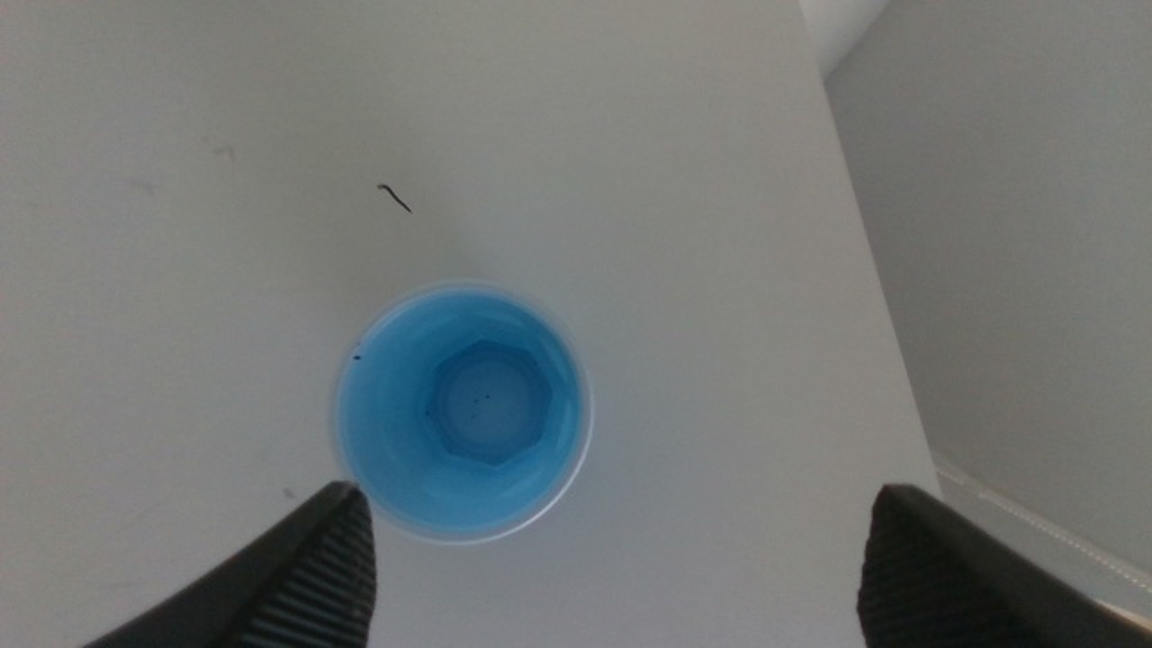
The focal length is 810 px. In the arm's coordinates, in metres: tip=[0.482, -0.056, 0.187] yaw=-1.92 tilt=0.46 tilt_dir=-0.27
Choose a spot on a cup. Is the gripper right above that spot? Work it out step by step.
Cup: at (465, 413)
Going straight down, the gripper lands at: (614, 459)
Offset right in the picture ≈ -0.056 m
Offset up in the picture ≈ 0.017 m
Picture right, in the arm's axes = (cos(yaw), sin(yaw)) = (cos(-1.92), sin(-1.92)) = (-0.342, -0.940)
Picture up, in the arm's axes = (-sin(yaw), cos(yaw)) = (0.940, -0.342)
Move = offset right * picture right + offset up * picture up = -0.056 * (-0.342, -0.940) + 0.017 * (0.940, -0.342) = (0.035, 0.047) m
Goal = tip + move = (0.482, -0.056) + (0.035, 0.047) = (0.517, -0.009) m
Distance to move = sqrt(0.035^2 + 0.047^2) = 0.059 m
Lined up (within 0.02 m)? 0.059 >= 0.02, so no
